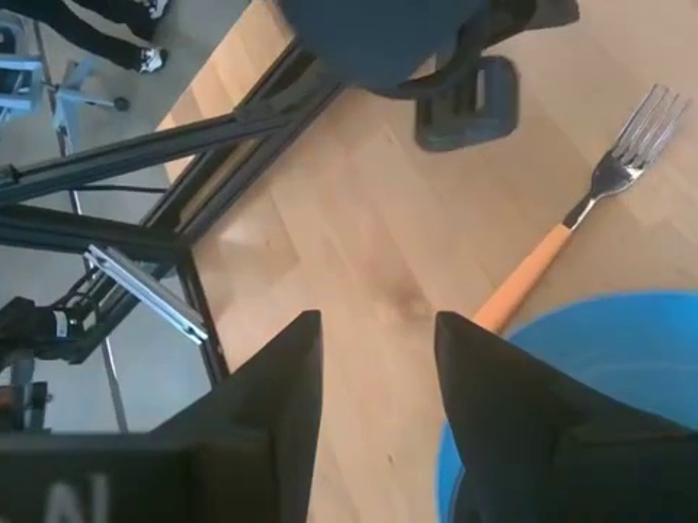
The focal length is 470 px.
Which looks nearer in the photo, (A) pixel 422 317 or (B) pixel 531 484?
(B) pixel 531 484

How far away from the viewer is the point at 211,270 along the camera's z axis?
0.52 meters

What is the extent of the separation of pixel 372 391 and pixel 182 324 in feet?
0.77

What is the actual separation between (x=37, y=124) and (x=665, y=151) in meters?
2.77

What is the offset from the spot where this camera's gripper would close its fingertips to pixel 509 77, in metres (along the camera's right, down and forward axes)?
(0.065, -0.101, 0.103)

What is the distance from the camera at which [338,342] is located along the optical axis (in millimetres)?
406

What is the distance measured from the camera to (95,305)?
587 mm

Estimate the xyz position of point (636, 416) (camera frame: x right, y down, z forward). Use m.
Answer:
(0.037, 0.020, 0.062)

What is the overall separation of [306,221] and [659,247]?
27.7cm

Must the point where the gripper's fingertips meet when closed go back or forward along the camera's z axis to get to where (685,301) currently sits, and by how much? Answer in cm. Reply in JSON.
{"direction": "forward", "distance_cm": 12.8}

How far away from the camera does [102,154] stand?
392mm

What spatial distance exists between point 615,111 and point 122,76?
8.008 feet

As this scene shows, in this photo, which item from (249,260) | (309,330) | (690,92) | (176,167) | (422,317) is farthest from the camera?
(176,167)

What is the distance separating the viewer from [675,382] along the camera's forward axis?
25.9 cm

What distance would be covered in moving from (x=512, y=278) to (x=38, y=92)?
277.8 centimetres

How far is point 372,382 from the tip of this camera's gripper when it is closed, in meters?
0.28

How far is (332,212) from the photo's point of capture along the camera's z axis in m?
0.42

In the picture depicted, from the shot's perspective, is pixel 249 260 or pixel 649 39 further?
pixel 249 260

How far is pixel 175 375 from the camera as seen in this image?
545mm

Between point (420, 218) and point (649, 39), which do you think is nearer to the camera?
point (649, 39)

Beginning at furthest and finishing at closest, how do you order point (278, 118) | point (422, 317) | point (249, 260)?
point (249, 260) > point (278, 118) > point (422, 317)

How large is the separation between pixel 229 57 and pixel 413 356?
1.290 ft

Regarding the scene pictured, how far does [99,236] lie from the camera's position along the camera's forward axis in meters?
0.47

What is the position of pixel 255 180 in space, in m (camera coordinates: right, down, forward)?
(-0.098, -0.084, 0.490)

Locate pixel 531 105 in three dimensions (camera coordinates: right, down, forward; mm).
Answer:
(125, -108, 329)

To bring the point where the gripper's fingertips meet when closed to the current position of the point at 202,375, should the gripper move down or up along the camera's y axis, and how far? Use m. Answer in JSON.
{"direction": "down", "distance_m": 0.106}

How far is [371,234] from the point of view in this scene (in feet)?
1.30
